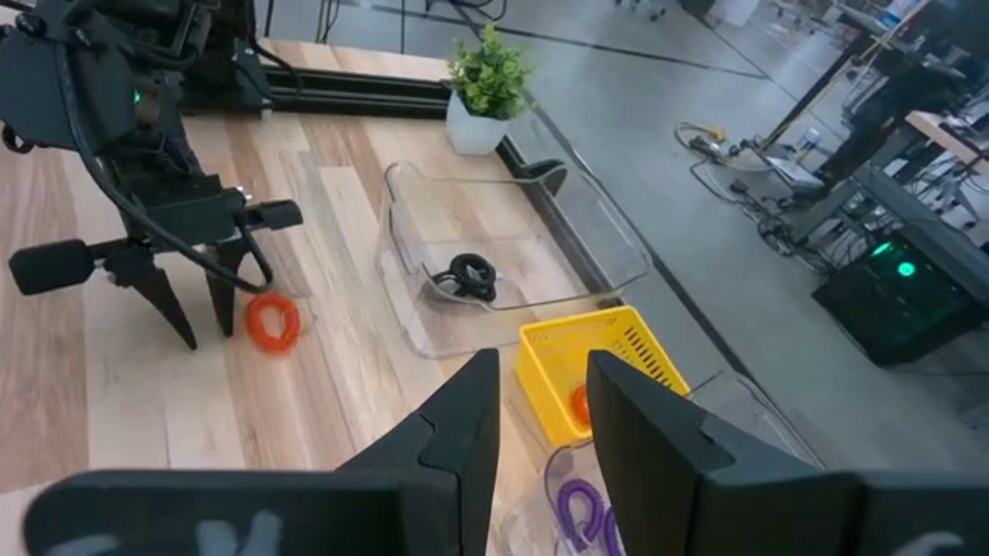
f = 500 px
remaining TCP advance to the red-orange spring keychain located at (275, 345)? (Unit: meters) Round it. 0.28 meters more.
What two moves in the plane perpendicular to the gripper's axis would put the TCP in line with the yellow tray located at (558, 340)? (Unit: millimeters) It's 52 millimeters right and 179 millimeters down in the gripper's frame.
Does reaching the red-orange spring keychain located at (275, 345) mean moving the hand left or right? Left, judging by the image.
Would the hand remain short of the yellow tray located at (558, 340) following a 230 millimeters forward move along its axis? Yes
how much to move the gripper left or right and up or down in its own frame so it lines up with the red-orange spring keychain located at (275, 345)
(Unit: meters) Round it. Move 0.20 meters left and 0.14 meters down.
